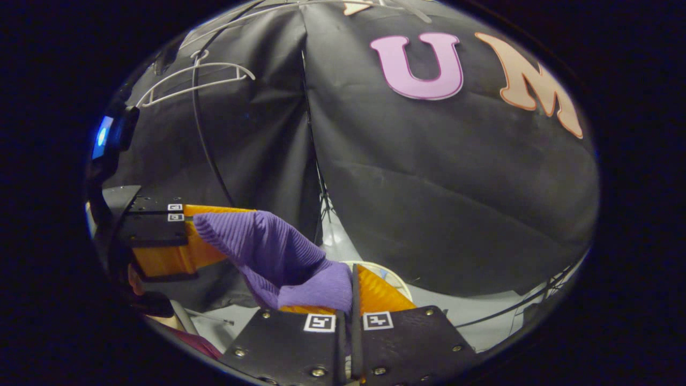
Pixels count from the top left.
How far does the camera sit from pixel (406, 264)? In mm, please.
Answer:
753
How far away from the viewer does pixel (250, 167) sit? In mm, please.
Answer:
586
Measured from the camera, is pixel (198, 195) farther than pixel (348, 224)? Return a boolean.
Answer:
False
